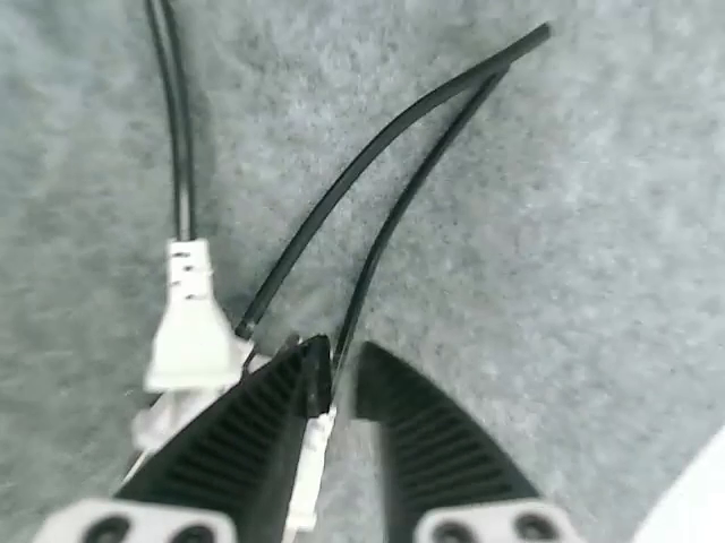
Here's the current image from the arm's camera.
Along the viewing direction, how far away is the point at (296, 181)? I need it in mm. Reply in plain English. The point at (296, 181) has a depth from the camera of 158 millimeters.
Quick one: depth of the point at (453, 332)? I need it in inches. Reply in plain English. The point at (453, 332) has a depth from the camera of 8.2 inches.
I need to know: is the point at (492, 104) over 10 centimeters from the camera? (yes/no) Yes.
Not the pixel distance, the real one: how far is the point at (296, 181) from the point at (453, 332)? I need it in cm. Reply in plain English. The distance separating the point at (296, 181) and the point at (453, 332) is roughly 9.3 centimeters.
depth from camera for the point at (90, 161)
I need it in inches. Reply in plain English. Looking through the camera, the point at (90, 161) is about 5.1 inches away.
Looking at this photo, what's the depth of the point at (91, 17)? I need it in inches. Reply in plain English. The range from the camera to the point at (91, 17) is 4.8 inches.
